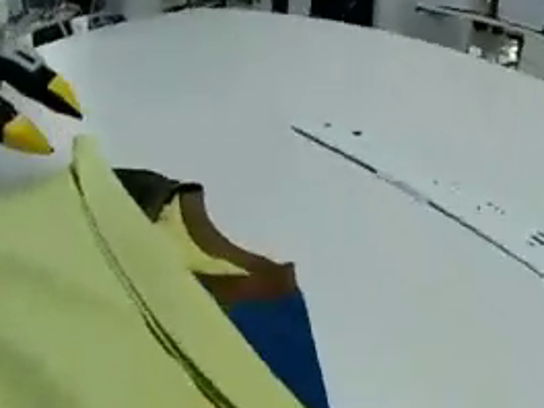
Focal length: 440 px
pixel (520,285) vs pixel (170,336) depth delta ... 1.2 in
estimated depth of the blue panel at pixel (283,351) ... 7.3 in
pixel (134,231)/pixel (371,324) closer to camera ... pixel (371,324)
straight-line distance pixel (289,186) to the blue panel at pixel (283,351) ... 6.4 in
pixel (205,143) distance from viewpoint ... 16.2 in
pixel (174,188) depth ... 12.3 in
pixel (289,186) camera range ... 13.0 in
